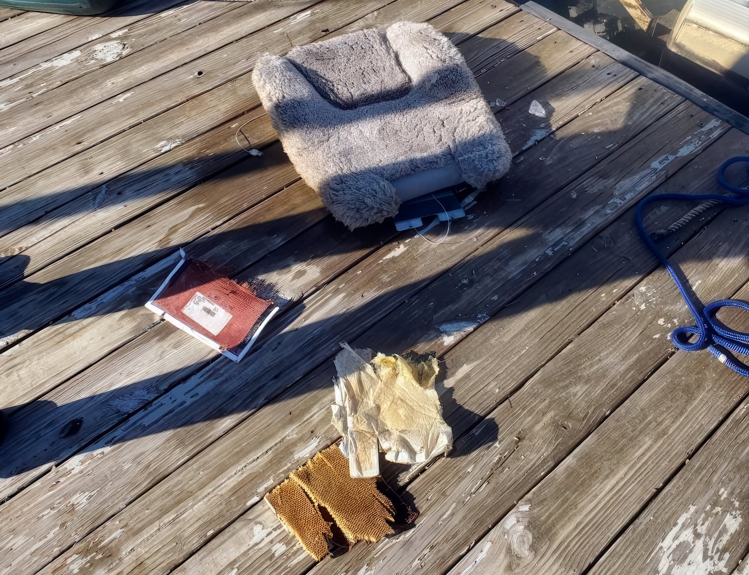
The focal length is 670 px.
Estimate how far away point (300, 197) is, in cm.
178.7
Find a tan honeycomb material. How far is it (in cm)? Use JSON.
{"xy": [337, 505], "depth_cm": 138.9}
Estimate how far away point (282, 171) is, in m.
1.84
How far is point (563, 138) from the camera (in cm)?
186.7
